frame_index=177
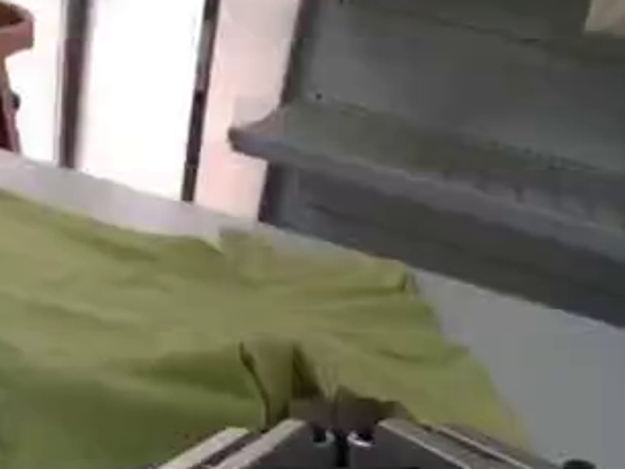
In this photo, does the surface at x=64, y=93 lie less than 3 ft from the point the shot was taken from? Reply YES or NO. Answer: NO
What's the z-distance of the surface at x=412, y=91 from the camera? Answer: Depth: 4.6 ft.
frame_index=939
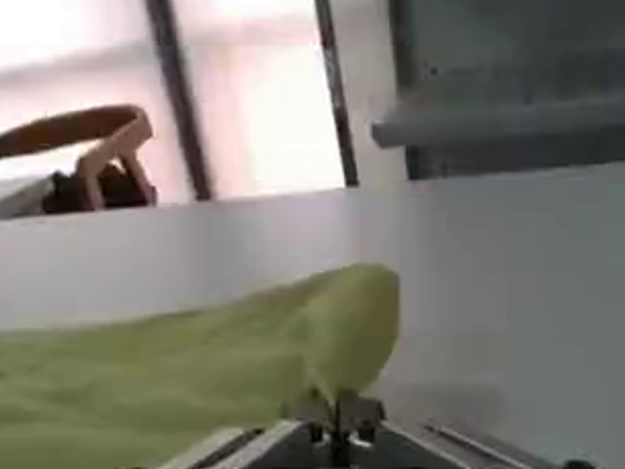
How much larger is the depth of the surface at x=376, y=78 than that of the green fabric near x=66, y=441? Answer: That's about 4.0 ft.
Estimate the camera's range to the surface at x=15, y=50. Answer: Around 6.7 ft.
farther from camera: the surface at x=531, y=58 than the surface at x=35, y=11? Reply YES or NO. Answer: NO
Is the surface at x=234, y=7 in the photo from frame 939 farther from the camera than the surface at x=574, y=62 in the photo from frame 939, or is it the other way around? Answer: Farther: the surface at x=234, y=7 in the photo from frame 939
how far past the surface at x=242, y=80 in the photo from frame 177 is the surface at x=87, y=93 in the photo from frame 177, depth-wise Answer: The surface at x=87, y=93 in the photo from frame 177 sits 1.2 ft further back.
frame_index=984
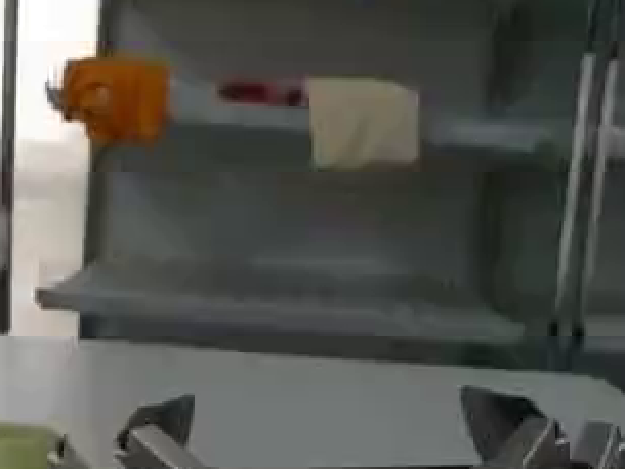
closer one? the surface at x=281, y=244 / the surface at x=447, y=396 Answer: The closer one is the surface at x=447, y=396.
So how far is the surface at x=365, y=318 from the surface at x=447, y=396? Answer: Straight line: 2.0 ft.
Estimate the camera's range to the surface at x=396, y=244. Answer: About 5.3 ft.
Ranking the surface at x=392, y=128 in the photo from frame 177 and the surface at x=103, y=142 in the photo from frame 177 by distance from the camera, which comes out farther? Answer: The surface at x=103, y=142 in the photo from frame 177 is the farther one.
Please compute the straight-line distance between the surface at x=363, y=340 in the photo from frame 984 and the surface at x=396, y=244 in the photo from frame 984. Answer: Estimated: 0.8 ft.
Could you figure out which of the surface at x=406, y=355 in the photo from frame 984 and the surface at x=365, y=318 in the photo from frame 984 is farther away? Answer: The farther one is the surface at x=406, y=355 in the photo from frame 984.
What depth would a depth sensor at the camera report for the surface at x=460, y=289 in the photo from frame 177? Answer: Estimated at 1.7 ft.
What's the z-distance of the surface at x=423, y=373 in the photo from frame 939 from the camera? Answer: It's 1.0 ft away.
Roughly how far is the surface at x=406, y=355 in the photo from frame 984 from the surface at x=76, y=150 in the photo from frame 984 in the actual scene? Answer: 3.3 ft
